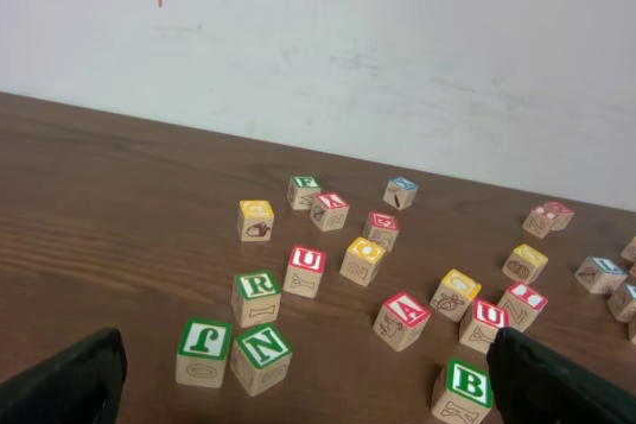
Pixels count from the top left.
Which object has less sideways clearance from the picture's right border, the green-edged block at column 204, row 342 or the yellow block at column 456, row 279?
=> the yellow block
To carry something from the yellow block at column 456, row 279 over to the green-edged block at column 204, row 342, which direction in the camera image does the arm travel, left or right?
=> left
